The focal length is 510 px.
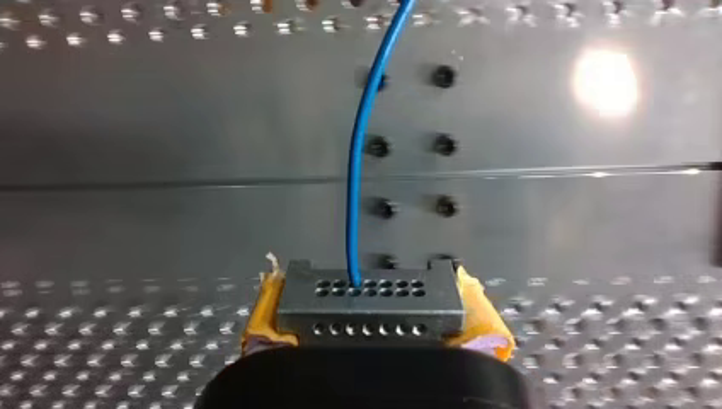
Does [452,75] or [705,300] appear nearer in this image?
[452,75]

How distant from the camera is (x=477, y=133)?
23.6 cm

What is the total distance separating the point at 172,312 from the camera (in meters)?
0.277

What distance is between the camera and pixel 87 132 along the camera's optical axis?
25.1 centimetres

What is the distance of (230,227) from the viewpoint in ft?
0.851

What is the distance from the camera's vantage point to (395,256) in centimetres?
25.7

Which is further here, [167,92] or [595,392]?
[595,392]

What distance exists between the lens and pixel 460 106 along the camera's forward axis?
0.233 metres

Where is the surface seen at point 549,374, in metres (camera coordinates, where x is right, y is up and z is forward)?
(0.097, -0.081, 0.270)

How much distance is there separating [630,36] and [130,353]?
0.970ft

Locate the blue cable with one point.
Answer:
[358,171]

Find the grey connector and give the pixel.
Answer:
[370,295]

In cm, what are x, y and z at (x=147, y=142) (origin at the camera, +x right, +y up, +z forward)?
(-10.5, 3.7, 24.9)

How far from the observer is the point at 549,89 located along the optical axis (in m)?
0.228

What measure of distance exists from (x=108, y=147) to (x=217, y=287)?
0.287 feet

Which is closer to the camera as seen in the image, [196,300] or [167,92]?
[167,92]

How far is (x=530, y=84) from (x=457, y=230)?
75mm

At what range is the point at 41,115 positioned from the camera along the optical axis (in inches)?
9.83

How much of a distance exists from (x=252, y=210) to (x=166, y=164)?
0.047 meters
